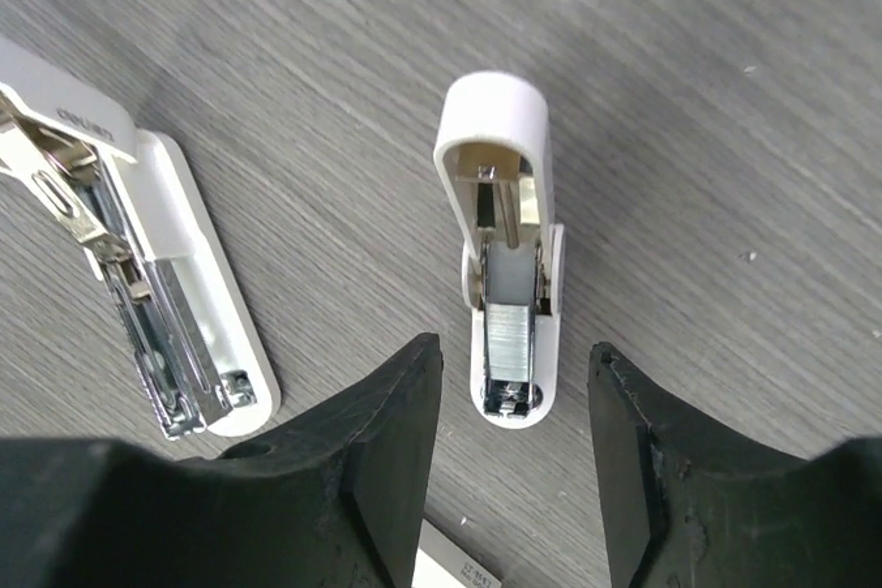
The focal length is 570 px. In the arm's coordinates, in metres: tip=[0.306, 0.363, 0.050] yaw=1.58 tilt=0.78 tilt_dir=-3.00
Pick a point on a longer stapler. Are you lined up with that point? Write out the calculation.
Longer stapler: at (491, 155)
Going straight down, the gripper lands at: (520, 338)
Offset right in the picture ≈ 0.000 m
Offset up in the picture ≈ 0.047 m
Picture right, in the arm's axes = (cos(yaw), sin(yaw)) = (cos(1.58), sin(1.58)) = (-0.009, 1.000)
Picture up, in the arm's axes = (-sin(yaw), cos(yaw)) = (-1.000, -0.009)
Move = offset right × picture right + offset up × picture up = 0.000 × (-0.009, 1.000) + 0.047 × (-1.000, -0.009) = (-0.047, 0.000) m
Goal = tip + move = (0.306, 0.363) + (-0.047, 0.000) = (0.259, 0.363) m
Distance to move = √((-0.047)² + 0.000²) = 0.047 m
Lined up (within 0.02 m)? 0.047 ≥ 0.02, so no
